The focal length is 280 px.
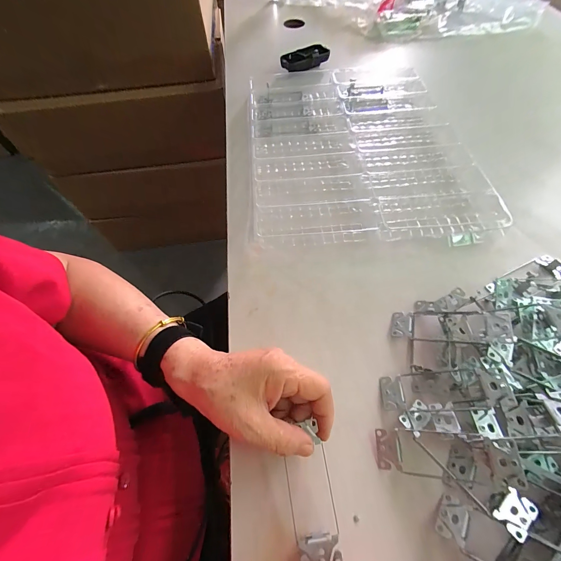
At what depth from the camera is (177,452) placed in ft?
1.09

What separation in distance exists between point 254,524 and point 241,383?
13.0 cm

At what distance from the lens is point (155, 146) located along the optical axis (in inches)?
35.22

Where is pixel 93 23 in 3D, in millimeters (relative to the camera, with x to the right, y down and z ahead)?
(-470, -647, 680)

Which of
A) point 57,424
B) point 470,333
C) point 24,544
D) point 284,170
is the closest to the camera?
point 24,544

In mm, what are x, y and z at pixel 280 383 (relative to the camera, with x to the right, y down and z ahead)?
(0, 86, 233)

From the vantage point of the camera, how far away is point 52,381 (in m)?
0.19

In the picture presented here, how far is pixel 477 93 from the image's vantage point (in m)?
0.82

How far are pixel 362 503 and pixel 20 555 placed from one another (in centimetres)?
24.0

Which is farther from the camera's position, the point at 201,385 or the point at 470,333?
the point at 470,333

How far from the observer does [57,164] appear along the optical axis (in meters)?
0.93

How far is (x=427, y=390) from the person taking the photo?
0.29m

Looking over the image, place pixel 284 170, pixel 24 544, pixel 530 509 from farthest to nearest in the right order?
1. pixel 284 170
2. pixel 530 509
3. pixel 24 544

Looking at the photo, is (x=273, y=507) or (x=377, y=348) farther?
(x=377, y=348)

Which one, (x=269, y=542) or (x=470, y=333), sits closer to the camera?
(x=269, y=542)

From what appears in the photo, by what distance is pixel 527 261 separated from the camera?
36.2 cm

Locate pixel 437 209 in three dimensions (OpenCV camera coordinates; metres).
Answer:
(0.230, -0.104, 0.409)

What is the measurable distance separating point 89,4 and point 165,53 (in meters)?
0.17

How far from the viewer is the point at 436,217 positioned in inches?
15.68

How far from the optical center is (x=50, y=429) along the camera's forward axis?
17.7 centimetres

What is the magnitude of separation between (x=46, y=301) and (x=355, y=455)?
31.7 centimetres

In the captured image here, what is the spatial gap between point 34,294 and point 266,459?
25.4 cm

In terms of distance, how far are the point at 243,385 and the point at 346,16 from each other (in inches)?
37.17
